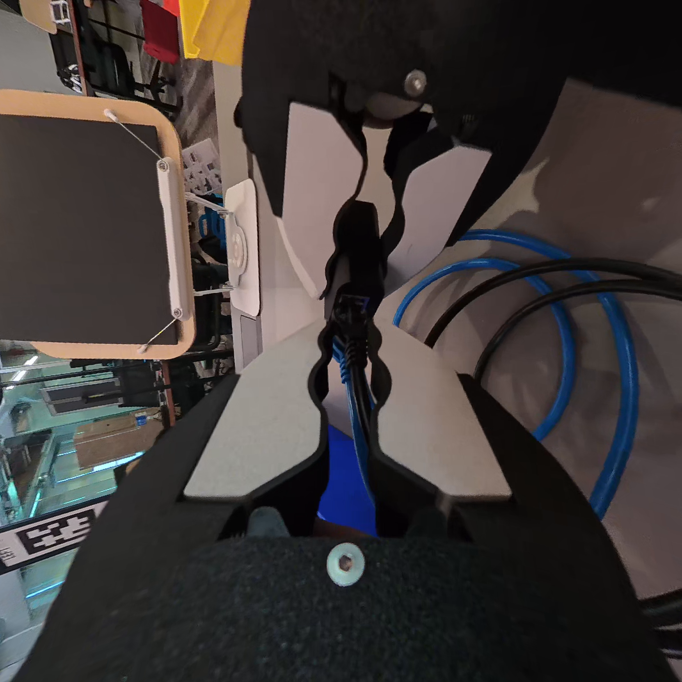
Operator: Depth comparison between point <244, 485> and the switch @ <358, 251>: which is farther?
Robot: The switch @ <358, 251>.
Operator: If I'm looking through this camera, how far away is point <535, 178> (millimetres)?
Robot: 178 millimetres.
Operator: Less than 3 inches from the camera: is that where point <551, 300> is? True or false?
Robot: False.
